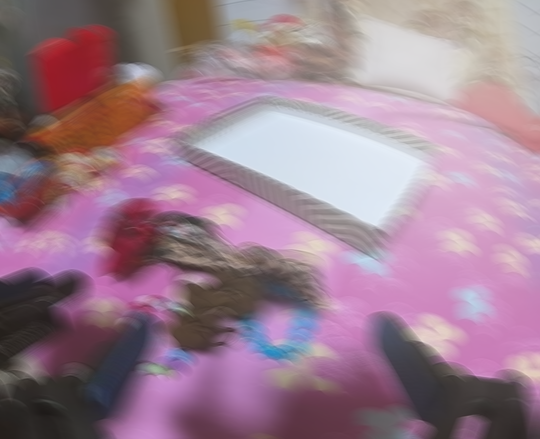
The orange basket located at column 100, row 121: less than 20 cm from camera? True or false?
false

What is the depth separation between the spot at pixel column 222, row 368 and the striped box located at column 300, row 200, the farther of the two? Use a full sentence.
The depth offset of the striped box located at column 300, row 200 relative to the spot at pixel column 222, row 368 is 8.1 cm.

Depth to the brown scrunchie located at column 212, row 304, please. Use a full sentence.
Along the camera's viewing axis, the brown scrunchie located at column 212, row 304 is 16.8 cm out.

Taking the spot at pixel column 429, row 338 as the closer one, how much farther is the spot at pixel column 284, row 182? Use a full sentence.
The distance from the camera to the spot at pixel column 284, row 182 minus the distance to the spot at pixel column 429, row 338 comes out to 15.6 cm.

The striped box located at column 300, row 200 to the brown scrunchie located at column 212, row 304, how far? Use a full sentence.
The vector from the striped box located at column 300, row 200 to the brown scrunchie located at column 212, row 304 has a length of 12.5 cm.

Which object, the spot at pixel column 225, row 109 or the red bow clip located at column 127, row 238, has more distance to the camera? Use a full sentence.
Given the spot at pixel column 225, row 109 and the red bow clip located at column 127, row 238, the farther one from the lens is the spot at pixel column 225, row 109.

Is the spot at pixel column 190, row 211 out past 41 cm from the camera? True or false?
false

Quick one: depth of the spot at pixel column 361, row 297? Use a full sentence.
From the lens, the spot at pixel column 361, row 297 is about 19.3 cm away.

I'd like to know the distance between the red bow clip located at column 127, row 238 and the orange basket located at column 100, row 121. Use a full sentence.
The red bow clip located at column 127, row 238 and the orange basket located at column 100, row 121 sit about 38.6 cm from each other.

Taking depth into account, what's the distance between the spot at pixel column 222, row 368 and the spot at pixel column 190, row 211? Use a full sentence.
A straight line from the spot at pixel column 222, row 368 to the spot at pixel column 190, row 211 would be 18.6 cm long.

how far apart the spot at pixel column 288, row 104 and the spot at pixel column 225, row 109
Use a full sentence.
The estimated distance from the spot at pixel column 225, row 109 to the spot at pixel column 288, row 104 is 17.9 cm.

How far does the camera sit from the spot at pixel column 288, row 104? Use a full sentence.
Looking through the camera, the spot at pixel column 288, row 104 is about 45.4 cm away.

